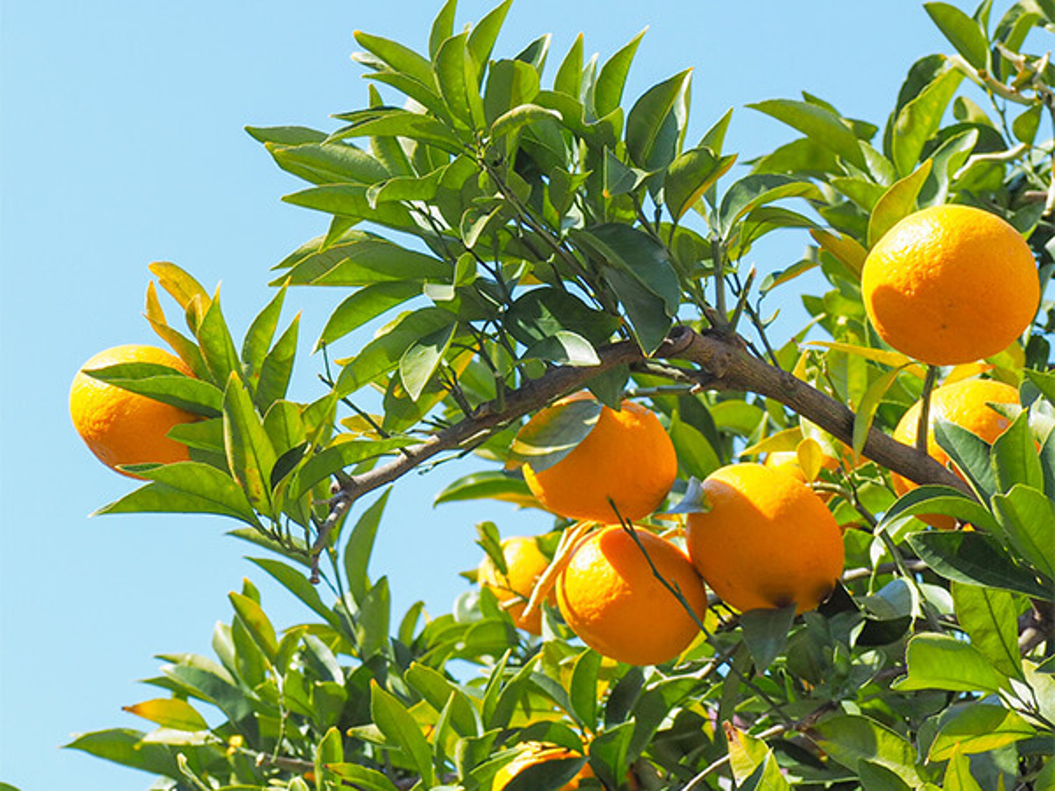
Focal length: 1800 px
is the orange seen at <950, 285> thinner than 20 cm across yes
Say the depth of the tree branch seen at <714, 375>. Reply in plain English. From the viewpoint of this photo, the tree branch seen at <714, 375> is 85.2 cm away.
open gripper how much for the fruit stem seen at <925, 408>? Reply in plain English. Measured across, the fruit stem seen at <925, 408> comes to 0.4 cm.
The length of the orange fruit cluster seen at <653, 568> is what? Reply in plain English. Taking its longest dimension, the orange fruit cluster seen at <653, 568> measures about 18.1 cm.
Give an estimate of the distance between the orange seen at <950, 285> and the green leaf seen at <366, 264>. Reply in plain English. In the real scene, the orange seen at <950, 285> and the green leaf seen at <366, 264> are separated by 27.1 cm, point to point.
